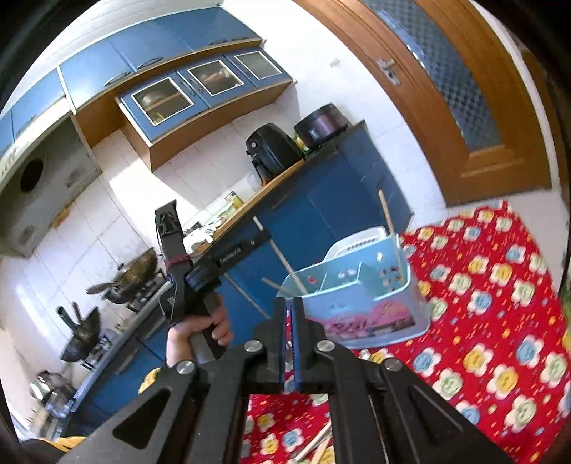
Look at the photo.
The point at column 322, row 238 — depth? Answer: 96 cm
quick check: the point at column 368, row 147 or the point at column 106, row 298 closer to cam? Answer: the point at column 106, row 298
Is the point at column 300, row 222 less than 210 cm from the camera? Return a boolean. Answer: true
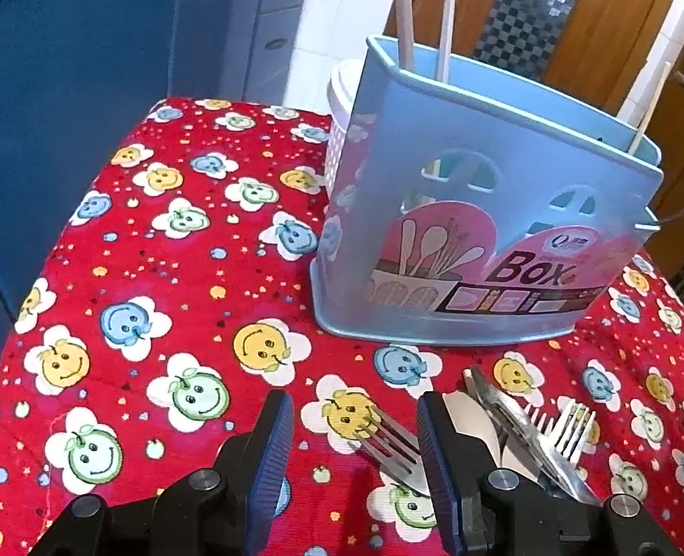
The point at column 288, row 100 — depth? Answer: 147 cm
quick check: the point at column 679, row 364 or the point at column 375, row 197 closer to cam? Answer: the point at column 375, row 197
Is the point at column 417, row 229 less than 10 cm from the camera? Return a boolean. Answer: false
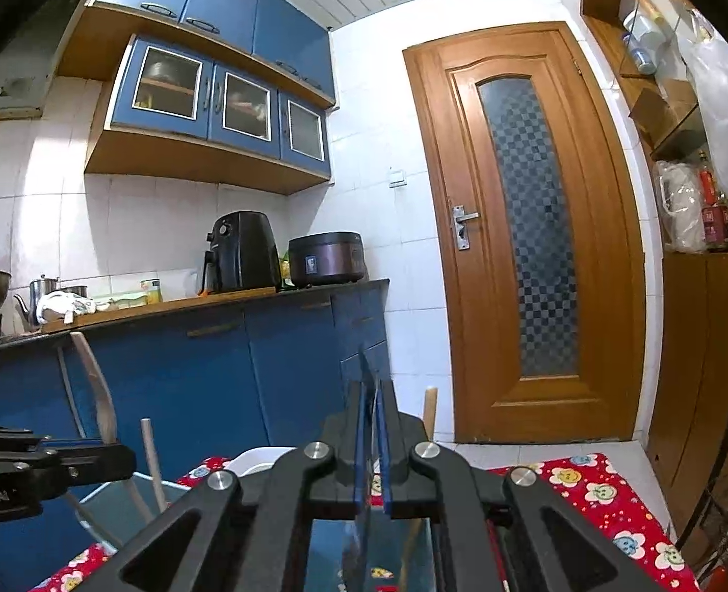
The point at column 442, row 355 — depth? Answer: 134 cm
quick check: the point at column 348, row 517 or the point at column 414, row 208 closer to cam? Answer: the point at column 348, row 517
Is the point at column 323, row 224 less than 90 cm from the camera? Return a boolean. Answer: false
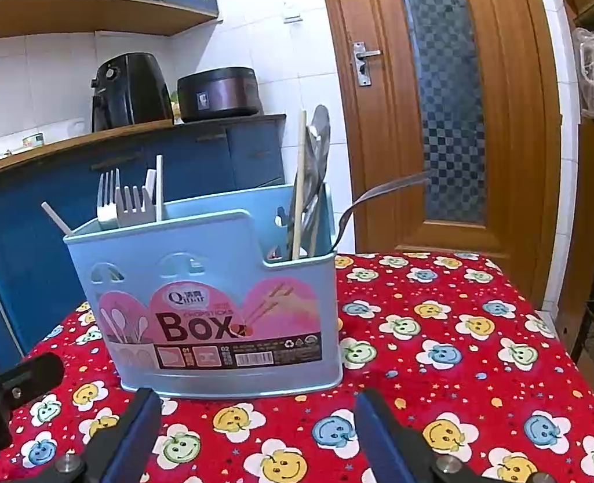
The point at column 8, row 99 — depth? Answer: 84 cm
quick check: the point at column 469, row 370 or the point at column 531, row 301 closer to cam? Answer: the point at column 469, row 370
Is the point at column 178, row 53 less than 100 cm from the camera? Return a boolean. Answer: false
